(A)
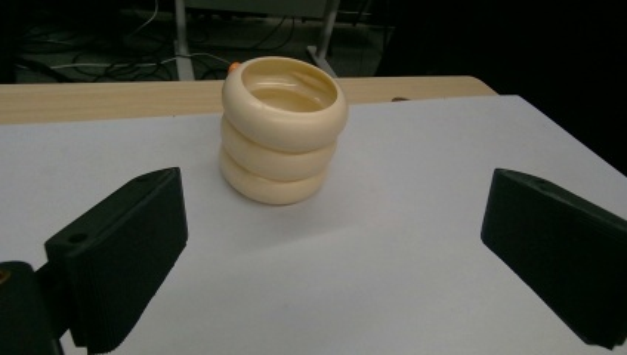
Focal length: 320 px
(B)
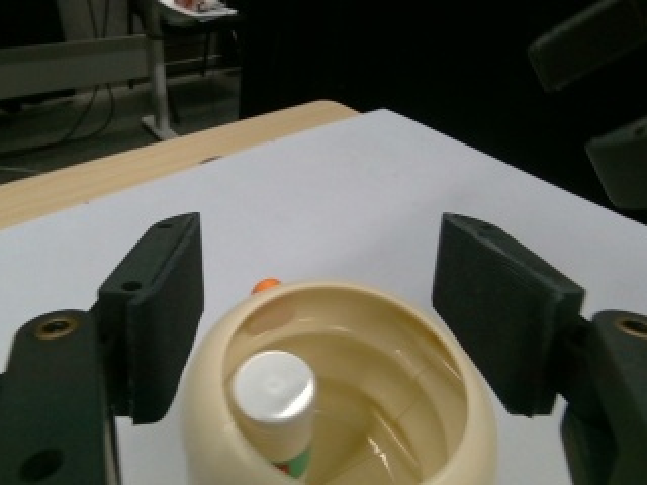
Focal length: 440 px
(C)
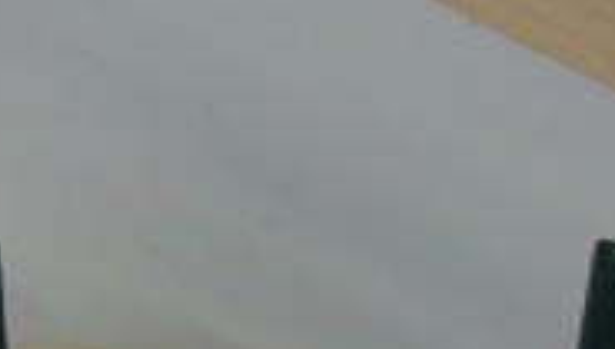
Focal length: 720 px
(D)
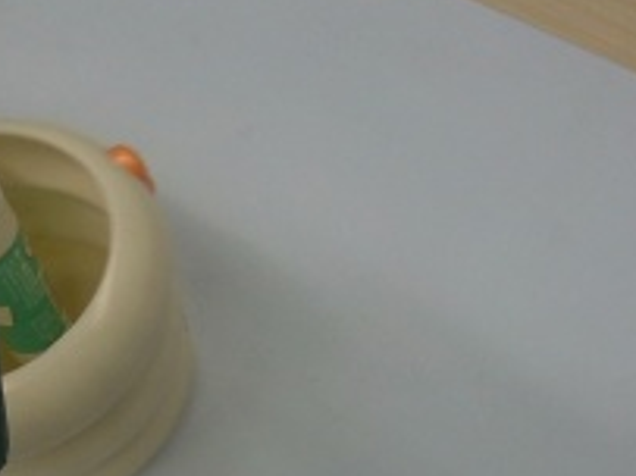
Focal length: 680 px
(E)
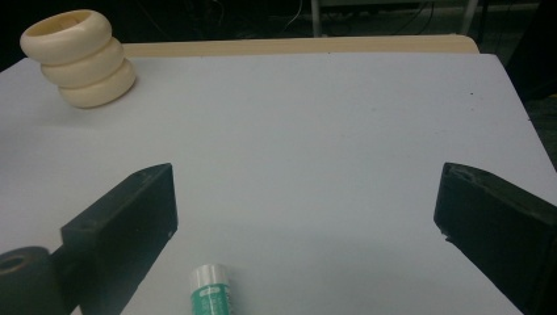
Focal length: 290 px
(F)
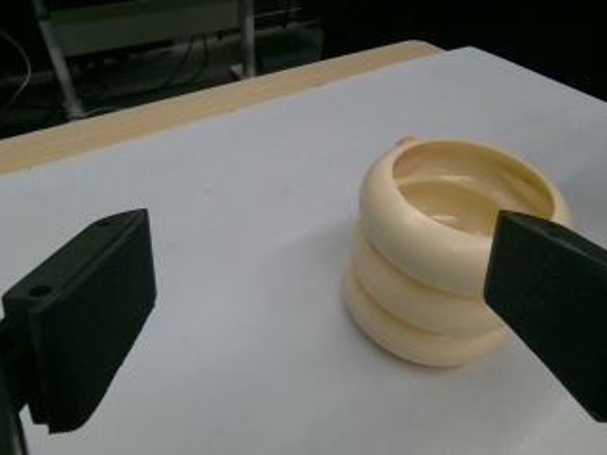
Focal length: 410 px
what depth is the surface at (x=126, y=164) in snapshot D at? 7.6 inches
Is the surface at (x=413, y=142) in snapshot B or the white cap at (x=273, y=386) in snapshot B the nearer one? the white cap at (x=273, y=386) in snapshot B
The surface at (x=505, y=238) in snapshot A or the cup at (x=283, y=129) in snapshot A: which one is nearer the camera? the surface at (x=505, y=238) in snapshot A
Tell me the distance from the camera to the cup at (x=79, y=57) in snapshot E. 13.5 inches
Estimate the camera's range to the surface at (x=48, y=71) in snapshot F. 58.9 inches
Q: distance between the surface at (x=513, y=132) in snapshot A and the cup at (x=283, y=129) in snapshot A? 16.7 inches
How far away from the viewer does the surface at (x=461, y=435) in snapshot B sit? 5.9 inches
